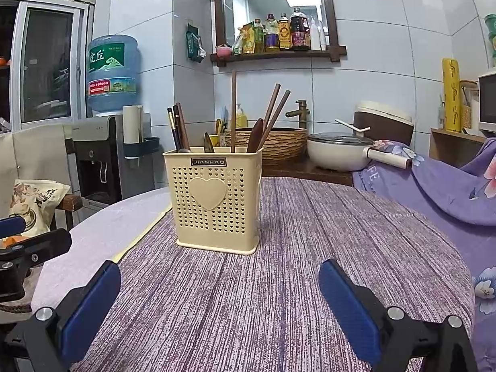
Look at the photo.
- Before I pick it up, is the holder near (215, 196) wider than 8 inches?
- no
